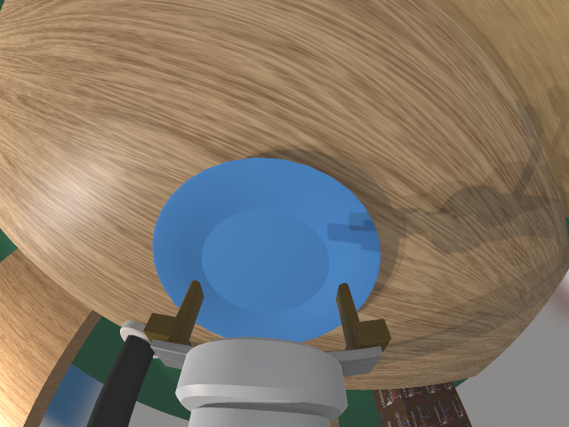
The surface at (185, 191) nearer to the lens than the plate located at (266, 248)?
yes
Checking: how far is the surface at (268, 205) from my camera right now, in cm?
20.6 cm
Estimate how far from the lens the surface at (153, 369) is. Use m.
1.593 m
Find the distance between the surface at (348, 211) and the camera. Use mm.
196 mm
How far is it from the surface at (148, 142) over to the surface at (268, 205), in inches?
5.3 in
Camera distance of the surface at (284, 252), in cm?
22.9 cm
